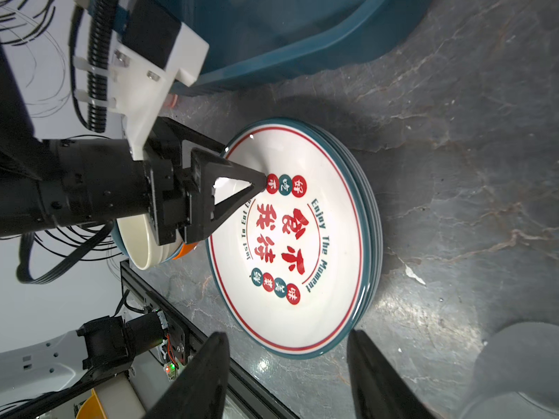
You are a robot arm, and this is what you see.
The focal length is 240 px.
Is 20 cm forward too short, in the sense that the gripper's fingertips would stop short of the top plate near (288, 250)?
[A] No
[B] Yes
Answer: A
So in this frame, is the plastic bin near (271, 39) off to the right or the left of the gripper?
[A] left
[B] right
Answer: A
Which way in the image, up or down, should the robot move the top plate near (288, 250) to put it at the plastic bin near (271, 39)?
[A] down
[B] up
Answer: B
